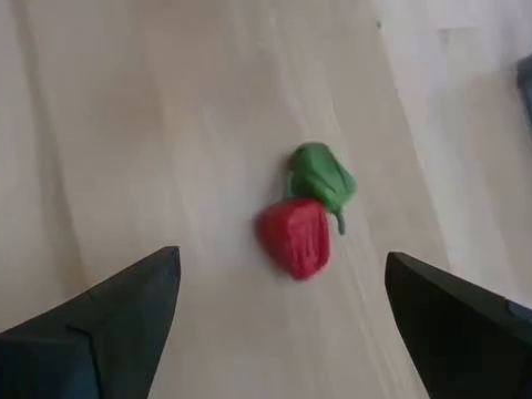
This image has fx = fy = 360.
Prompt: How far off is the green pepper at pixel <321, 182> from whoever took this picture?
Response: It's 159 millimetres away.

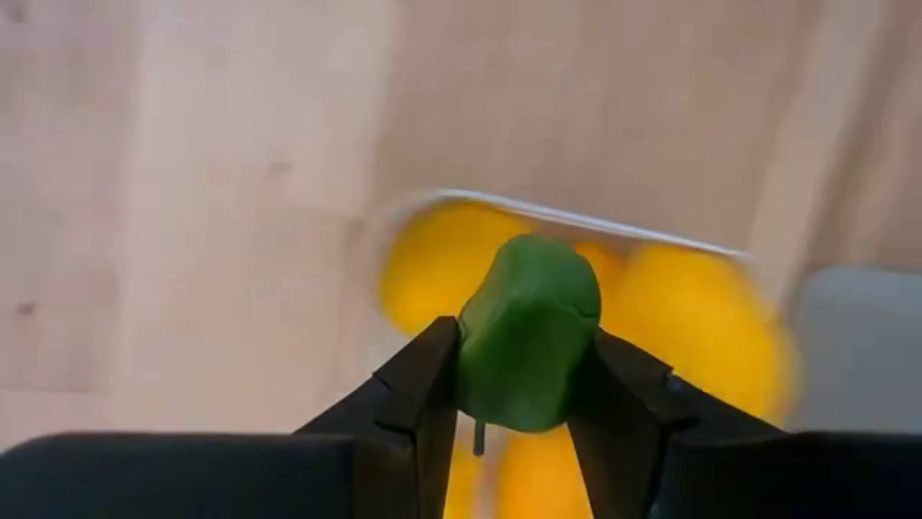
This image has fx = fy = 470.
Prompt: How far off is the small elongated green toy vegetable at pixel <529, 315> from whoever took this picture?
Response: It's 80 millimetres away.

